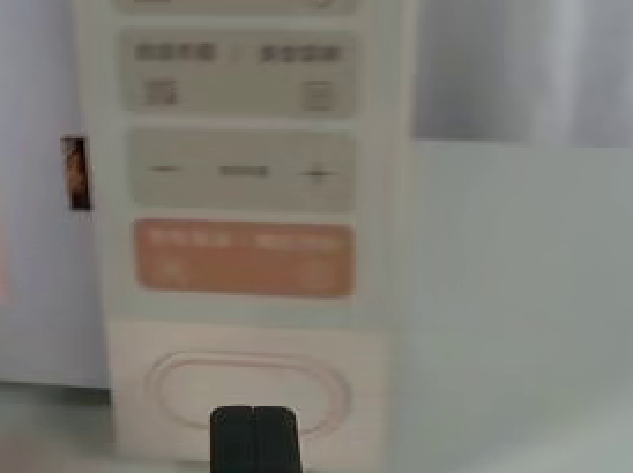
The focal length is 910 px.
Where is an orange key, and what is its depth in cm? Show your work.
Pixel: (248, 257)
Edge pixels: (136, 254), (353, 263)
Size in the image = √((353 - 136)² + (263 - 254)²) = 217 px
Physical size ≈ 5.8 cm
Distance from the camera = focal length × physical size / size in the image = 910 × 5.8 / 217 = 24.3 cm
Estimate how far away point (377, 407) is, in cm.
26.1
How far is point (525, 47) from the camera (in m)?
0.566
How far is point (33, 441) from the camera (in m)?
0.304
